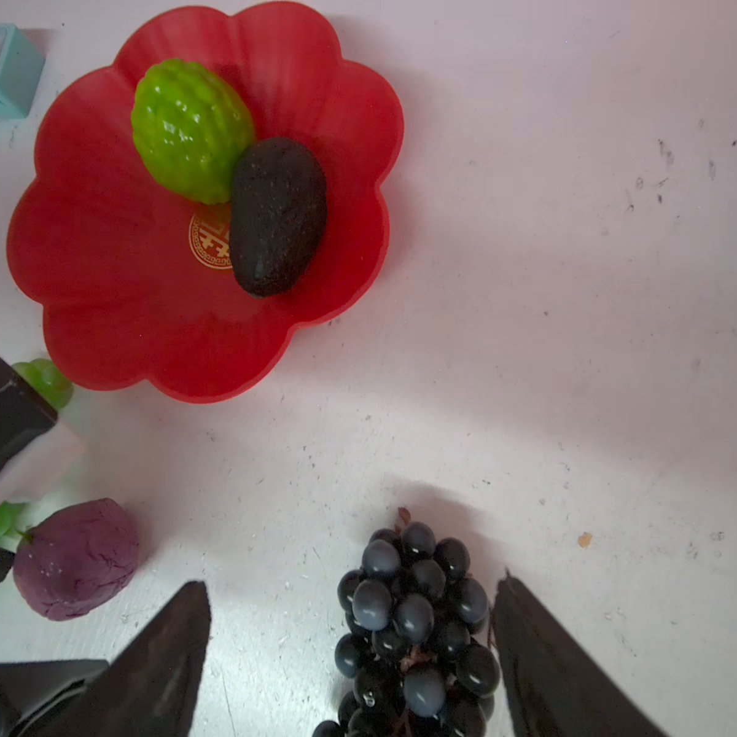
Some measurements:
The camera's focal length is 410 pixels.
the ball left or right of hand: left
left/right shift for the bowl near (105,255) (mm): left by 186
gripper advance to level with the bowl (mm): 239
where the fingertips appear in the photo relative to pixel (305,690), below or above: above
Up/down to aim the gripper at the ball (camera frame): up
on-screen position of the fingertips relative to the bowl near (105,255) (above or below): below
